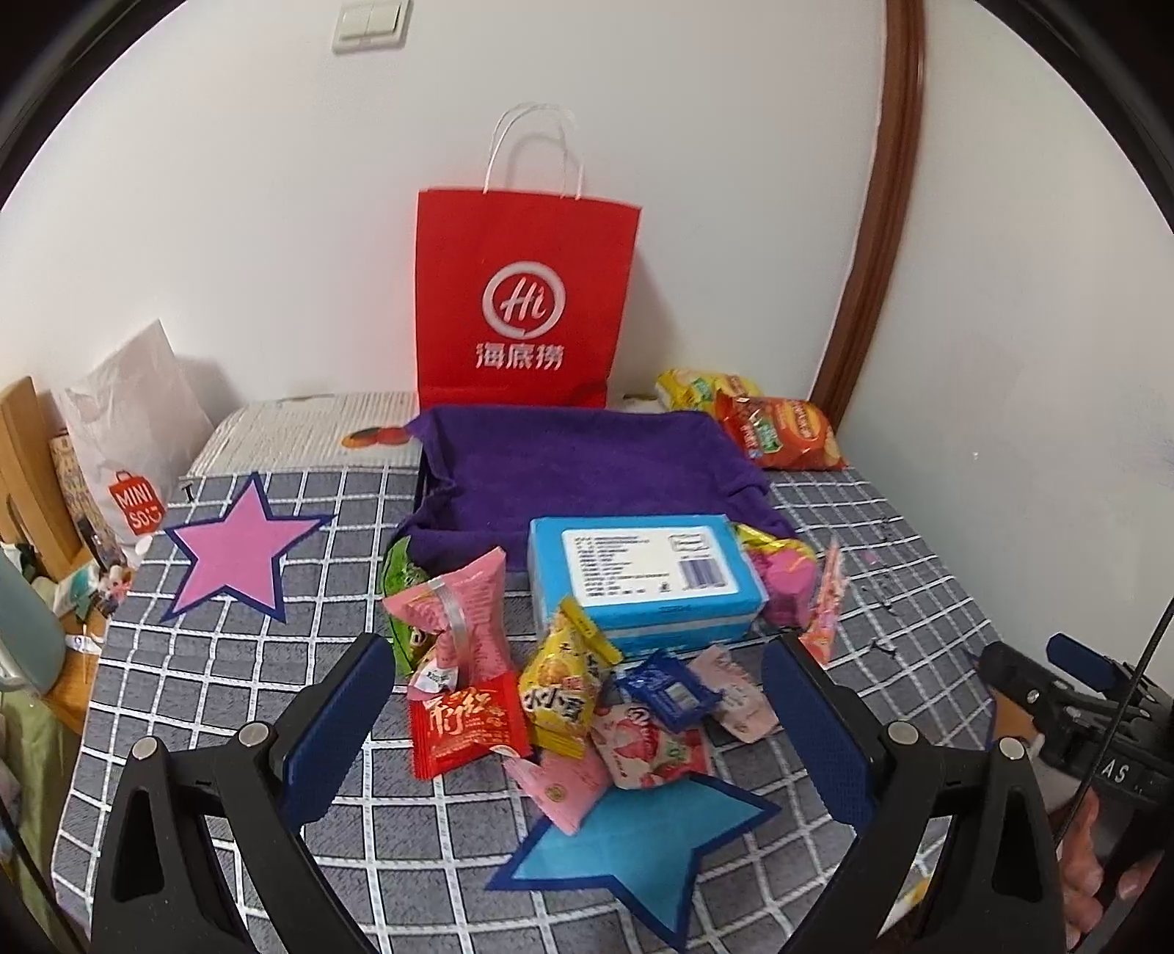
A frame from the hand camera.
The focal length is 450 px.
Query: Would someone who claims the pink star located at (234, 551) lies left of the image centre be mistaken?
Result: no
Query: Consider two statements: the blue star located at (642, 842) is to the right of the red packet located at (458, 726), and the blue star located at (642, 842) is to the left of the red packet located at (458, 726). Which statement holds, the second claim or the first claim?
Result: the first claim
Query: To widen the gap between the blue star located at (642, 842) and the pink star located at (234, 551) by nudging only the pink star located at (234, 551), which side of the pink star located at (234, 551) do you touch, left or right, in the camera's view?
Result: right
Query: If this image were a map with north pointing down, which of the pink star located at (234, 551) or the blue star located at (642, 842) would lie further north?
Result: the blue star
